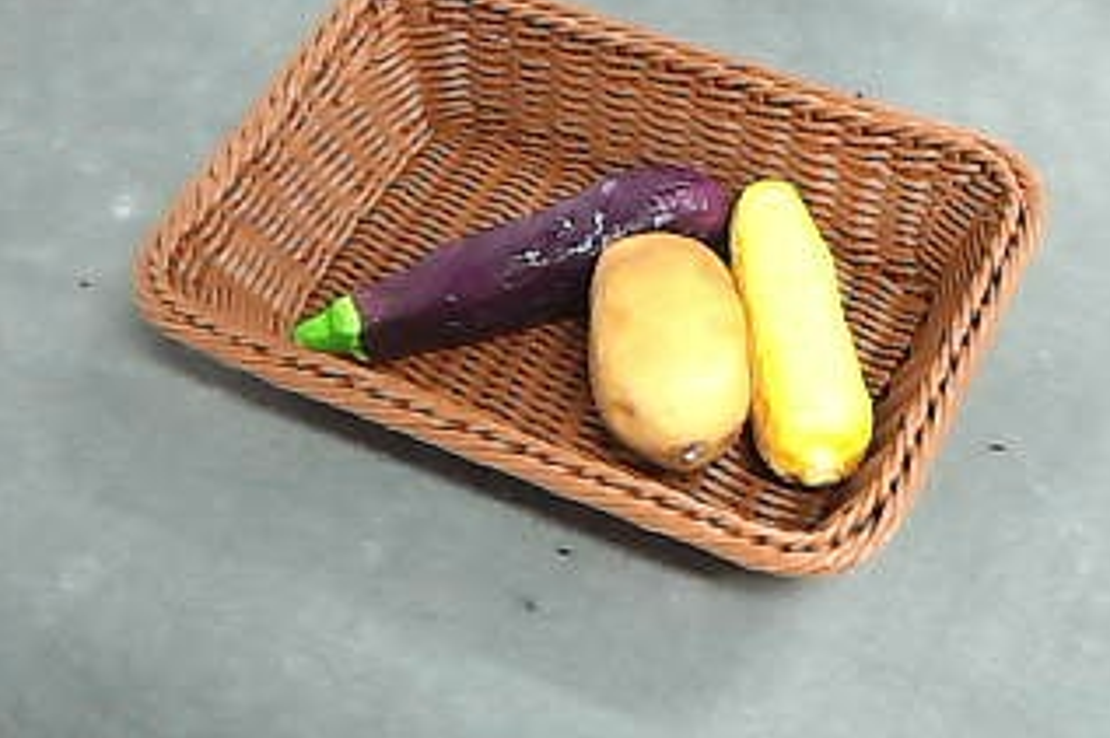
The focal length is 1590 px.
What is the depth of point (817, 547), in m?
0.51
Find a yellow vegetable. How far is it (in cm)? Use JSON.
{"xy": [803, 327], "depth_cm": 55.9}
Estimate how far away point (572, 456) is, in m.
0.53
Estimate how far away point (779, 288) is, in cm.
56.7
